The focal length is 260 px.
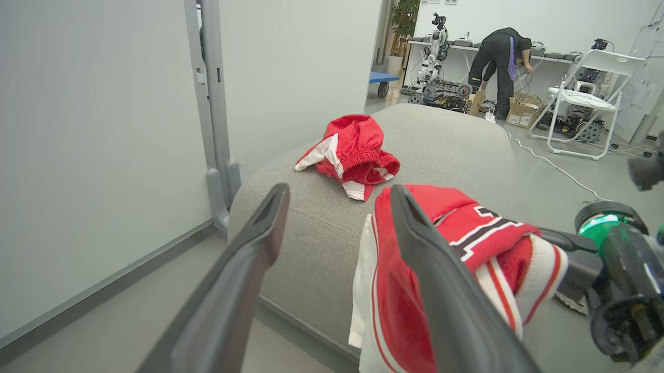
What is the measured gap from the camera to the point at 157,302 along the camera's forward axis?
0.572 m

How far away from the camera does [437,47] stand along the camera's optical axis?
2465 millimetres

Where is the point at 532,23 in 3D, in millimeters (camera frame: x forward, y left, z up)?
(2709, -2226, 1743)

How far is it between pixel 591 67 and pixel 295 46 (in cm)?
200.4

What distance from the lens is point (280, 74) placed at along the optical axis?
0.797m

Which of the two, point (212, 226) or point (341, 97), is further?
point (341, 97)

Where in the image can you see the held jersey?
(467, 233)

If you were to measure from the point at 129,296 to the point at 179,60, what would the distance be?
554mm

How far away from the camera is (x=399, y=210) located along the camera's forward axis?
0.321 ft

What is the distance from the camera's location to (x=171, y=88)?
21.09 inches

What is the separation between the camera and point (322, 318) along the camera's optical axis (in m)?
0.424

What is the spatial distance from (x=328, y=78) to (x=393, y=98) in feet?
7.859

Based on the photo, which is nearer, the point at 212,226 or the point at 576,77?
the point at 212,226

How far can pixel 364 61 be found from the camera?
1266mm

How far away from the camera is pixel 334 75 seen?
1.074 meters

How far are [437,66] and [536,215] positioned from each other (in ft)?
6.387

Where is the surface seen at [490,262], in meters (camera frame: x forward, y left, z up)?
(0.136, -0.086, -0.046)

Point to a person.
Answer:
[498, 52]

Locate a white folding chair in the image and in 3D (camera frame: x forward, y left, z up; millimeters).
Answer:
(586,98), at (1767, -1855, 589)
